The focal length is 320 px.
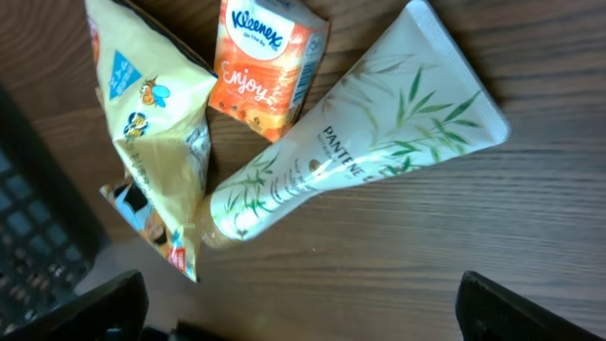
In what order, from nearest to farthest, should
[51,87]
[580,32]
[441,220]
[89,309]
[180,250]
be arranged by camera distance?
1. [89,309]
2. [580,32]
3. [441,220]
4. [180,250]
5. [51,87]

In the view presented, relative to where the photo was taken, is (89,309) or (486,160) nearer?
(89,309)

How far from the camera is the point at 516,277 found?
0.20 m

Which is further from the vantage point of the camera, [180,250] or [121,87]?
[180,250]

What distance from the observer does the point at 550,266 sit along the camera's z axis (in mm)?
187

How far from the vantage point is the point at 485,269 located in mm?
207

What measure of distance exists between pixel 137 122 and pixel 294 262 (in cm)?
17.8

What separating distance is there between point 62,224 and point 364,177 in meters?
0.43

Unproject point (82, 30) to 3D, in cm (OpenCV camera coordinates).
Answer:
(-18.2, -11.6, 26.1)

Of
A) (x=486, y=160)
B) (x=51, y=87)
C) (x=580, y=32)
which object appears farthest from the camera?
(x=51, y=87)

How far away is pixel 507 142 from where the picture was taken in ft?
0.54

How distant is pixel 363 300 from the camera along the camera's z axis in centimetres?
27.9

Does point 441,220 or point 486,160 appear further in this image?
point 441,220

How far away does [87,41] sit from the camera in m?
0.26

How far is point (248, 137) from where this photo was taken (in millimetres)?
240

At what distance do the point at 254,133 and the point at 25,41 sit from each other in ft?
0.85

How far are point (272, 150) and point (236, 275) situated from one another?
0.21 meters

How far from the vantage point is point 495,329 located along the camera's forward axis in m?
0.08

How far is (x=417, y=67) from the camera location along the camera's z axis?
0.464ft

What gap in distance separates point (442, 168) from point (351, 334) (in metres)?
0.21

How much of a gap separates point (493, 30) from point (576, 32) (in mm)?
30

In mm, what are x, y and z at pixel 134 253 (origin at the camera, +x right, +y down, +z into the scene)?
(-240, 118, 451)

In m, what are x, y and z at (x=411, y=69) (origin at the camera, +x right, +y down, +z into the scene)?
(0.048, -0.045, 0.142)
